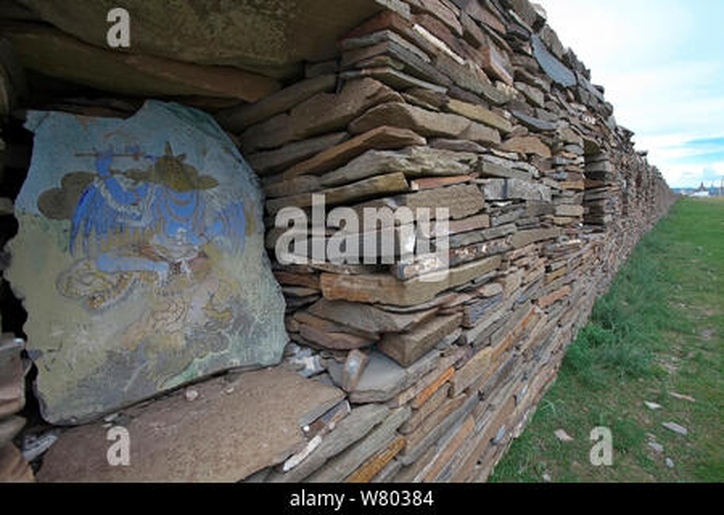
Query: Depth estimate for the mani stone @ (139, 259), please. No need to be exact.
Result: 610 millimeters
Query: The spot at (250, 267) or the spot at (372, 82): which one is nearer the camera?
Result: the spot at (372, 82)
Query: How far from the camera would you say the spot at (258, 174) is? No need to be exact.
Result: 786 millimeters
